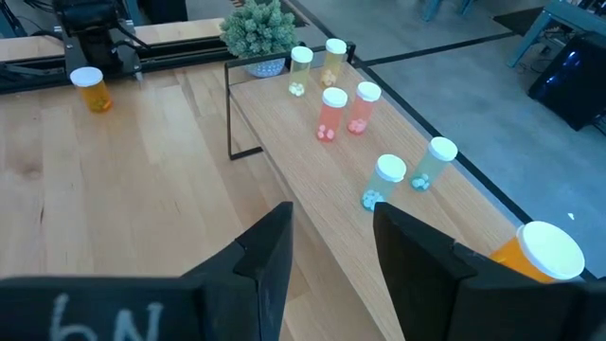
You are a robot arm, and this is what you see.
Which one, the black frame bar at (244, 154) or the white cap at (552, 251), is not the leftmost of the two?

the white cap

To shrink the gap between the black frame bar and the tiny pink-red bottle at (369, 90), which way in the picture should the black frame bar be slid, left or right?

right

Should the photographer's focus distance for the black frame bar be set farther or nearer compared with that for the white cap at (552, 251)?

farther

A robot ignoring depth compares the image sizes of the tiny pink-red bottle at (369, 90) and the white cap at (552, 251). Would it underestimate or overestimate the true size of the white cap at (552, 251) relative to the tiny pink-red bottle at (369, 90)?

overestimate

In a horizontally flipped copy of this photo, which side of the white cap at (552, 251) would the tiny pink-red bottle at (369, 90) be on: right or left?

right

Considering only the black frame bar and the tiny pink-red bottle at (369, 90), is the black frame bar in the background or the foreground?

the background

